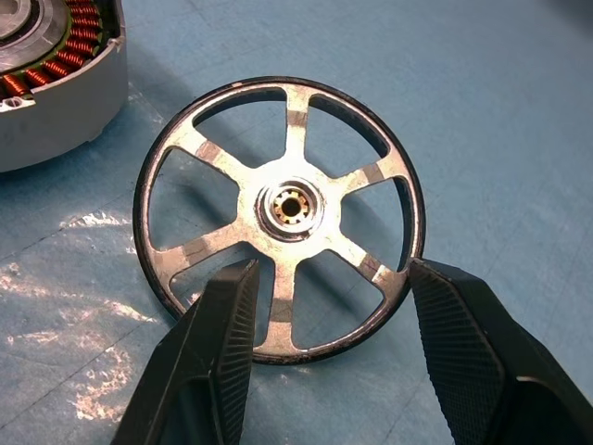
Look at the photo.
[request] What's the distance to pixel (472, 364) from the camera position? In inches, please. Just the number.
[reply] 2.7
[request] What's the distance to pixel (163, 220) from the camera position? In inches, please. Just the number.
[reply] 4.8
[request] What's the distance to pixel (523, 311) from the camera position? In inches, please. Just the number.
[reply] 6.4
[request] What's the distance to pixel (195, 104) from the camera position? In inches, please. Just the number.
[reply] 4.4
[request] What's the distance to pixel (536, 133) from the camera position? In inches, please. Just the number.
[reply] 9.4
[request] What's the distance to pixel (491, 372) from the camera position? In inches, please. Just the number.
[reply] 2.5
